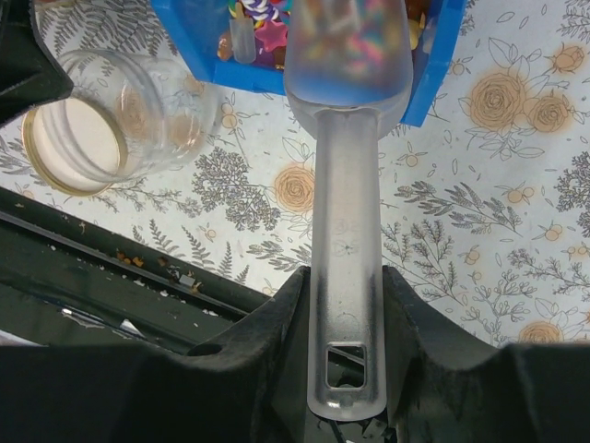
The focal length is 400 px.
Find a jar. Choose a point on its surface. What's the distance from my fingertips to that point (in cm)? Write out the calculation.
Where the fingertips would meet: pixel (347, 275), depth ≈ 14.9 cm
Jar: pixel (124, 131), depth ≈ 33.5 cm
Ahead = object depth - fingertip depth = 33.5 - 14.9 = 18.6 cm
Right of the fingertips ≈ -18.9 cm
Down from the fingertips ≈ -9.8 cm
Straight-line distance = sqrt(ahead^2 + right^2 + down^2) = sqrt(18.6^2 + (-18.9)^2 + (-9.8)^2) = 28.3 cm
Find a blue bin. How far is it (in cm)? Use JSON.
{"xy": [194, 18], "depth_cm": 22.1}
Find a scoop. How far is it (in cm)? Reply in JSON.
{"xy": [349, 69], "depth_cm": 14.7}
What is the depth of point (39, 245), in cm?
38.0
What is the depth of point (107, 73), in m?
0.320
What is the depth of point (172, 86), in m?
0.319
